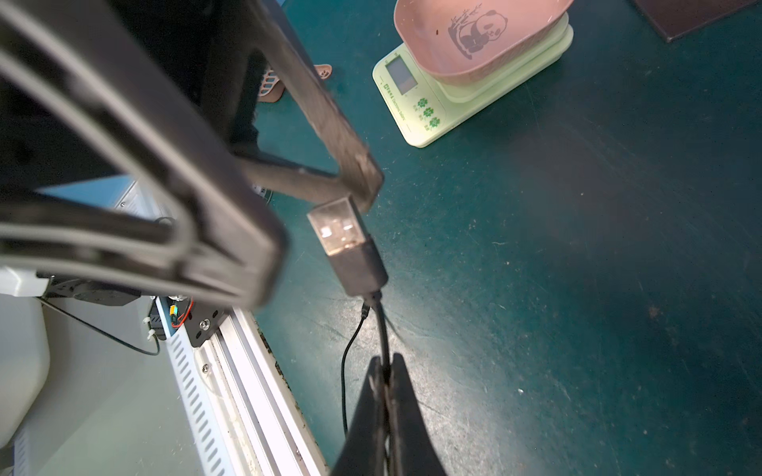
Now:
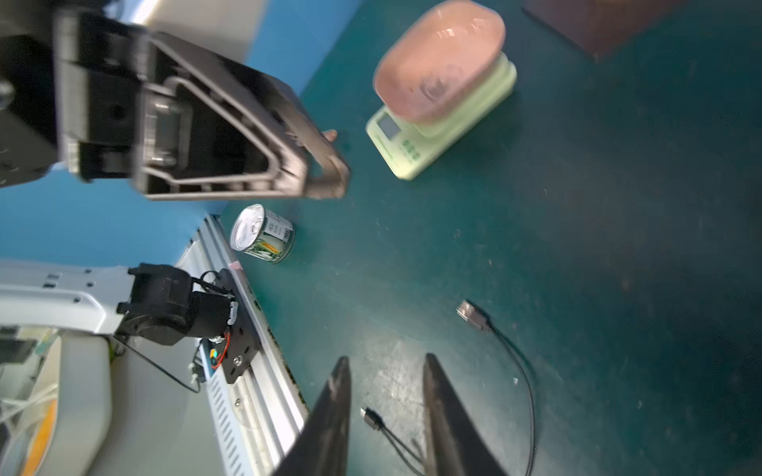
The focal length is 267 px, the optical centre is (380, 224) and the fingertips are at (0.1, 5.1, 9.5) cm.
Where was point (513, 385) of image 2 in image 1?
[518, 394]
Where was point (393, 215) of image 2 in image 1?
[398, 188]
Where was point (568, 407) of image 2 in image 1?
[572, 423]
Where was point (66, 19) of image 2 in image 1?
out of view
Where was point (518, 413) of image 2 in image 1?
[519, 421]
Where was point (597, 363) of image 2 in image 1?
[608, 386]
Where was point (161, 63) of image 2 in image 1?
out of view
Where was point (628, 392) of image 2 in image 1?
[635, 418]
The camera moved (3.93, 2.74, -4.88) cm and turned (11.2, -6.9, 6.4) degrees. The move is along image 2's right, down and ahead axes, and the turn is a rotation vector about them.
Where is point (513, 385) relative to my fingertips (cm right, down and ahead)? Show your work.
Match in image 1: (518, 394)
Lens distortion: small
Corrected for the turn = (518, 394) rotated by (-11.2, 6.9, -6.4) degrees = (617, 475)
Shift in x = 617 - 513 = 104 px
Pixels from centre = 617 - 380 = 237 px
Depth = (focal length * move right - pixels from centre * move ahead) / shift = (267 * 3.93 - 237 * (-4.88)) / 104 = (1049.31 - (-1156.56)) / 104 = 2205.87 / 104 = 21.2 cm
Right of the camera: about 10.6 cm
Down from the camera: about 11.9 cm
From the fingertips = (right, down, depth) - fingertips = (10.6, 11.9, 21.2) - (0.1, 5.1, 9.5) = (10.5, 6.8, 11.7) cm
Is that point where the fingertips would close? no
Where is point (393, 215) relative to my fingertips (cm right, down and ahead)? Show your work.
Match in image 1: (398, 188)
Lens distortion: small
Corrected for the turn = (398, 188) rotated by (-11.2, 6.9, -6.4) degrees = (429, 237)
Shift in x = 429 - 393 = 36 px
Pixels from centre = 429 - 380 = 49 px
Depth = (focal length * move right - pixels from centre * move ahead) / shift = (267 * 3.93 - 49 * (-4.88)) / 36 = (1049.31 - (-239.12)) / 36 = 1288.43 / 36 = 35.8 cm
Right of the camera = (x - centre x) * depth / focal length = (393 - 380) * 35.8 / 267 = 1.7 cm
Down from the camera = (y - centre y) * depth / focal length = (215 - 224) * 35.8 / 267 = -1.2 cm
From the fingertips = (right, down, depth) - fingertips = (1.7, -1.2, 35.8) - (0.1, 5.1, 9.5) = (1.6, -6.3, 26.3) cm
Is that point where the fingertips would close? no
